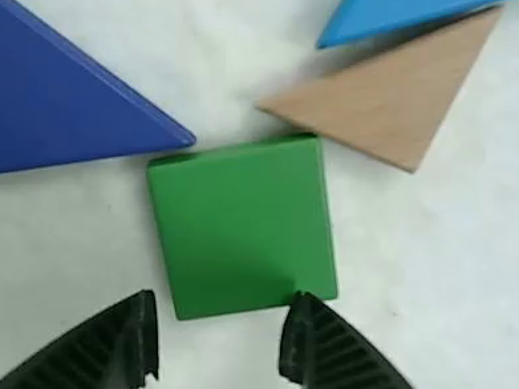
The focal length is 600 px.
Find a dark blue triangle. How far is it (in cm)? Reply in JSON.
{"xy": [35, 104], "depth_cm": 11.8}
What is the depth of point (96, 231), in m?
0.134
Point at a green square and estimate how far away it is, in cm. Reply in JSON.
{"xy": [242, 213], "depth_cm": 12.1}
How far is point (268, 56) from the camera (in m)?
0.120
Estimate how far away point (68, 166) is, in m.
0.130
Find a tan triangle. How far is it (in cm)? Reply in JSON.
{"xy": [382, 106], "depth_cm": 11.3}
